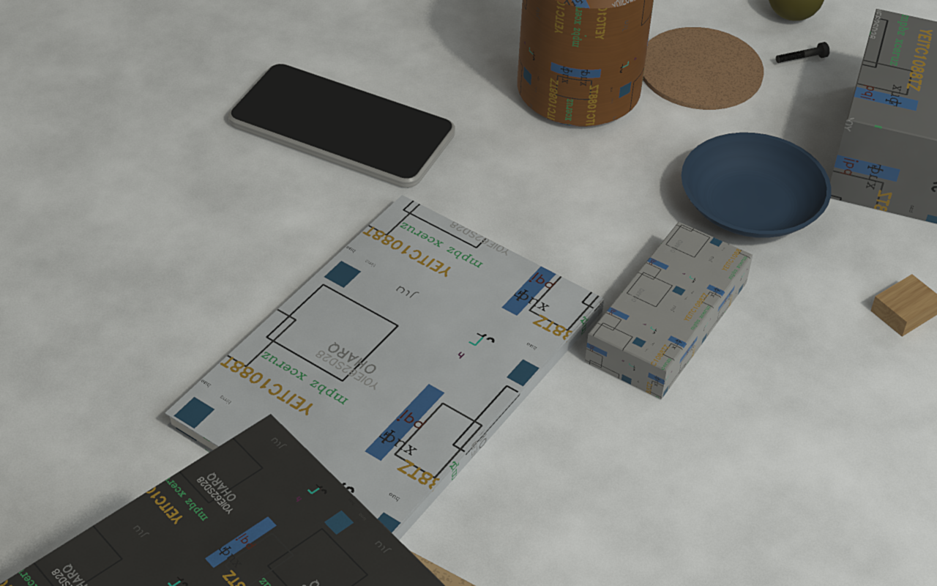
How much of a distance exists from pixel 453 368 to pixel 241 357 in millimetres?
126

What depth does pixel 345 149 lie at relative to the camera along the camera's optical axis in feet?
3.55

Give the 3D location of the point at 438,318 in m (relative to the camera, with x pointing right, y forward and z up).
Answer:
(-0.019, 0.973, -0.015)

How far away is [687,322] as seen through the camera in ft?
3.14

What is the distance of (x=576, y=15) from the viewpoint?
1.04 m

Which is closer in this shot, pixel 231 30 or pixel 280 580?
pixel 280 580

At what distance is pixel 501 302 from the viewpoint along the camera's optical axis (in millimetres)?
983

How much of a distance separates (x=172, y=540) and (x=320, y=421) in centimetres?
23.4

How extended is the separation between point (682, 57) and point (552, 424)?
0.36m

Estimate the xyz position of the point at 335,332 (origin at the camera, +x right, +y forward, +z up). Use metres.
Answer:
(-0.080, 0.963, -0.024)

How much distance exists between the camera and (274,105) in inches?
43.76

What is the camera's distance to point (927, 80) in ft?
3.46

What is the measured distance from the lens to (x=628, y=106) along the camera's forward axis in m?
1.12

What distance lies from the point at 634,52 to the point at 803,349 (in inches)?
9.44

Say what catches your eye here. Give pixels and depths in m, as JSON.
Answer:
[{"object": "block", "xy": [905, 305], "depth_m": 0.990}, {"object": "bowl", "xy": [755, 184], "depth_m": 1.076}]

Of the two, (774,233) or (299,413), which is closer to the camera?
(299,413)

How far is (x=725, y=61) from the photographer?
1.17 meters

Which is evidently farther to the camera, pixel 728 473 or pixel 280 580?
pixel 728 473
